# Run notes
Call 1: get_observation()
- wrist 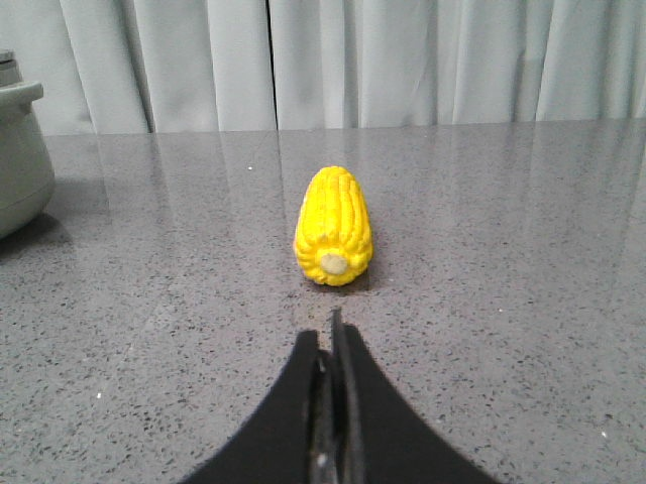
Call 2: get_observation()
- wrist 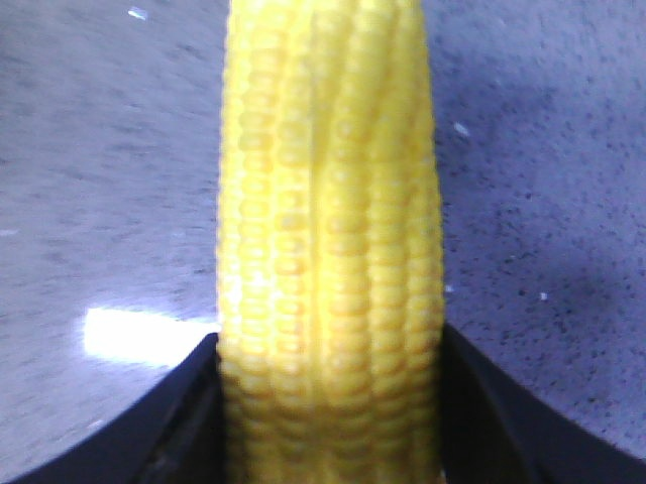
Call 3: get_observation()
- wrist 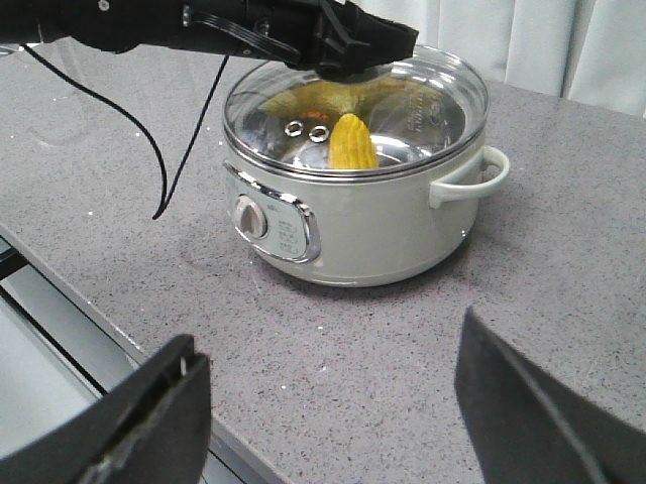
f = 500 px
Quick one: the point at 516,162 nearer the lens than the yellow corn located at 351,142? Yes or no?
no

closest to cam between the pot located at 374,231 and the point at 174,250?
pot located at 374,231

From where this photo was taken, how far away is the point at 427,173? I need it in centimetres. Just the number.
37.4

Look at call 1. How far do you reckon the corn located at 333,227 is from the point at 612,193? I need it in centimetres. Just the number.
30.5

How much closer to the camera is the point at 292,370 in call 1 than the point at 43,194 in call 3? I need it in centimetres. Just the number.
53.2

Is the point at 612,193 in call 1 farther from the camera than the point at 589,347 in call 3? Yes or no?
yes

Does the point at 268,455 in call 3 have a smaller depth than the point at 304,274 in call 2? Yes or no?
no

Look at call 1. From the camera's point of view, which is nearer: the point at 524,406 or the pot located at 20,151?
point at 524,406

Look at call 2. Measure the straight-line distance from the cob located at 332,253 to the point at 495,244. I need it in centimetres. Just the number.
15.6

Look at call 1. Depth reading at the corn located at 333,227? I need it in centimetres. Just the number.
30.7

